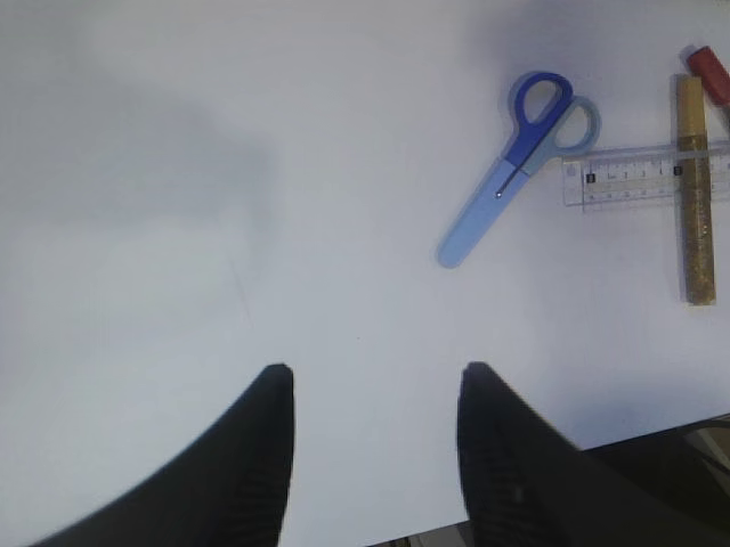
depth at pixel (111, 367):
32.1 cm
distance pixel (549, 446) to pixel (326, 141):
25.2 cm
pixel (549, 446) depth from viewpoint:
8.5 cm
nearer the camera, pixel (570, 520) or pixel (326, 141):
pixel (570, 520)
